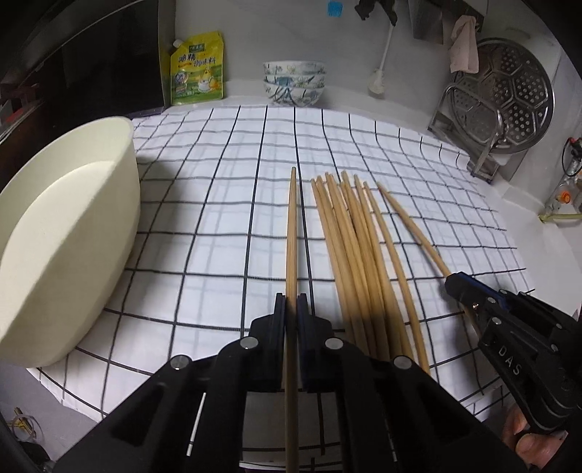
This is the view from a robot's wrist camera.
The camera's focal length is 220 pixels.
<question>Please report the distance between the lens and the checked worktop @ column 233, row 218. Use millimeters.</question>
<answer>190 mm</answer>
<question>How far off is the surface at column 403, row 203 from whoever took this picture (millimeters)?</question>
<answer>234 mm</answer>
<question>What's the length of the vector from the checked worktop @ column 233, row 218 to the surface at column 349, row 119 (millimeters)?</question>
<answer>277 mm</answer>
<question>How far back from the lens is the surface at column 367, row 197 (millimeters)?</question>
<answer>230 mm</answer>
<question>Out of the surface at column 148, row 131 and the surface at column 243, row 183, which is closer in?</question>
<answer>the surface at column 243, row 183</answer>
